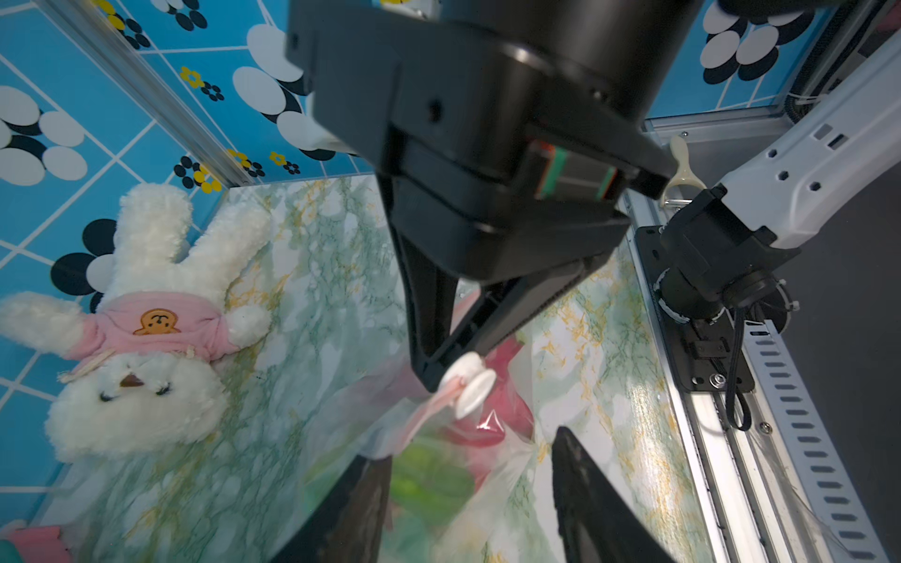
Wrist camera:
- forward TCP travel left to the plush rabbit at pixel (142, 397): 171 mm
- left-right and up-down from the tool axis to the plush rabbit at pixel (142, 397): 335 mm to the left, 174 mm down
